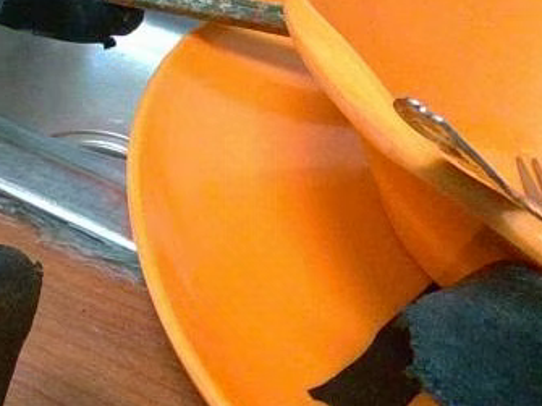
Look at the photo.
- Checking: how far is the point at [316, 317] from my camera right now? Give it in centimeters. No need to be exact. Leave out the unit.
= 15
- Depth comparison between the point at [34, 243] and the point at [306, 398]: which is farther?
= point at [34, 243]
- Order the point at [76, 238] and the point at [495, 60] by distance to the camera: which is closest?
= point at [76, 238]
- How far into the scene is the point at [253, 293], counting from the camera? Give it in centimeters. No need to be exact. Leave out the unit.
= 15
